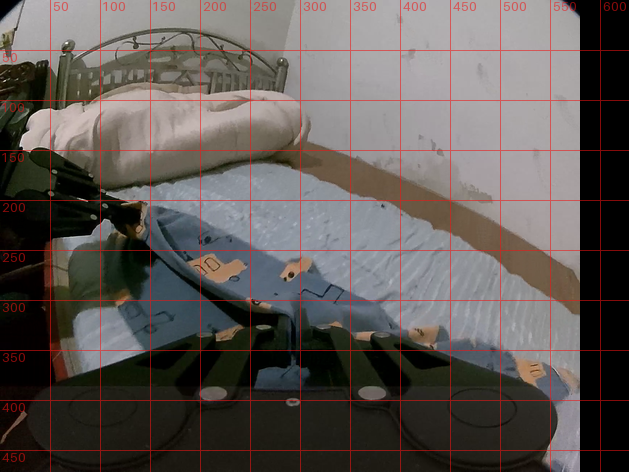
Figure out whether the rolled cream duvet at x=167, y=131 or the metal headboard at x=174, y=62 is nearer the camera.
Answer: Going with the rolled cream duvet.
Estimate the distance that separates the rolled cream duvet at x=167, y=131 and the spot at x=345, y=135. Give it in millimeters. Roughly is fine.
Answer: About 1262 millimetres, straight-line.
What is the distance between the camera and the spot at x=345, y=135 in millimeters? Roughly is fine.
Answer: That's 1549 millimetres.
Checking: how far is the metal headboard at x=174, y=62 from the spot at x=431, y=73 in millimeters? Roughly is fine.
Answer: Best guess: 1421 millimetres.
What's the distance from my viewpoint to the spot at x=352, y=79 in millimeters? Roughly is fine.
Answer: Maybe 1379 millimetres.
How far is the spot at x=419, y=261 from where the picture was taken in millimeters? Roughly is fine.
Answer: I'd say 427 millimetres.
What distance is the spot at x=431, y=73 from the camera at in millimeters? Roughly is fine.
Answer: 1051 millimetres.
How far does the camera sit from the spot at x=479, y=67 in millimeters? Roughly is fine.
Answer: Close to 860 millimetres.
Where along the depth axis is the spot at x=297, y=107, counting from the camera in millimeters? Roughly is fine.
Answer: 928 millimetres, roughly.
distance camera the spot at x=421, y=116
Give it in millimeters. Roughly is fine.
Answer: It's roughly 1183 millimetres from the lens.
